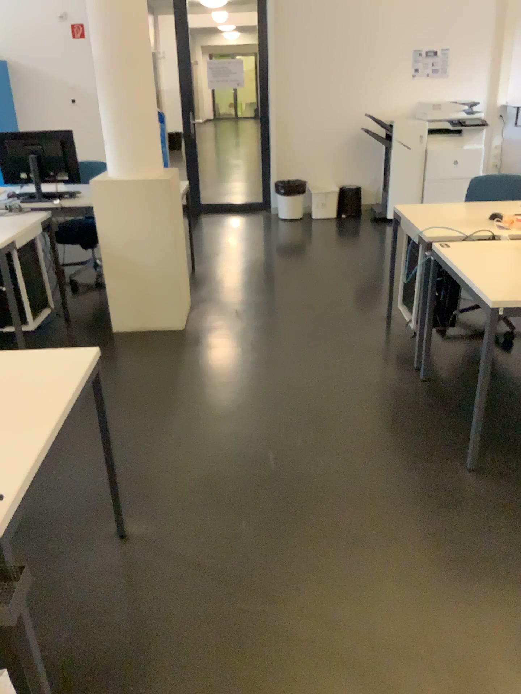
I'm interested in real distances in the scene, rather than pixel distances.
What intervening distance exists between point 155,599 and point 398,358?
199 cm

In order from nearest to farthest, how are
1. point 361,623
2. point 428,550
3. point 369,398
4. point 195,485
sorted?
point 361,623
point 428,550
point 195,485
point 369,398

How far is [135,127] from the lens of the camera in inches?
133

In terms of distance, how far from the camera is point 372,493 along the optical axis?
2225 millimetres

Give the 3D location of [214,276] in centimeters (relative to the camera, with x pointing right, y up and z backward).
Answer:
(-37, 52, -477)

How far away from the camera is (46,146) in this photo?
159 inches

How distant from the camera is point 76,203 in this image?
4.24 m

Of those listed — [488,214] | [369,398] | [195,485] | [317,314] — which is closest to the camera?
[195,485]

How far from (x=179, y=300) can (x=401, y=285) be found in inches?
54.7

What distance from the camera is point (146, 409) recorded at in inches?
112

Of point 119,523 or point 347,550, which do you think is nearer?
point 347,550

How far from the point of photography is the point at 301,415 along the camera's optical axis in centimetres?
277

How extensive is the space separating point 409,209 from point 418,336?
84cm

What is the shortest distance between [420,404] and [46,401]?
190 centimetres

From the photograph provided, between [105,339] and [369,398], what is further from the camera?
[105,339]

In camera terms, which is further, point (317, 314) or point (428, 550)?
point (317, 314)

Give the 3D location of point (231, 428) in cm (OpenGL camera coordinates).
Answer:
(-13, -41, -267)

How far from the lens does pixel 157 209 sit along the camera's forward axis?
3490 mm

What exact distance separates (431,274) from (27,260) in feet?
7.45

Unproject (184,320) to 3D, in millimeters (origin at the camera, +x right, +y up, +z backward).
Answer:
(-497, 130, -3863)

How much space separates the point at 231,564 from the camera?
1.92m

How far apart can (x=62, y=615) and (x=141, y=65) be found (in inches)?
110

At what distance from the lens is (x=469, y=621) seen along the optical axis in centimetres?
169
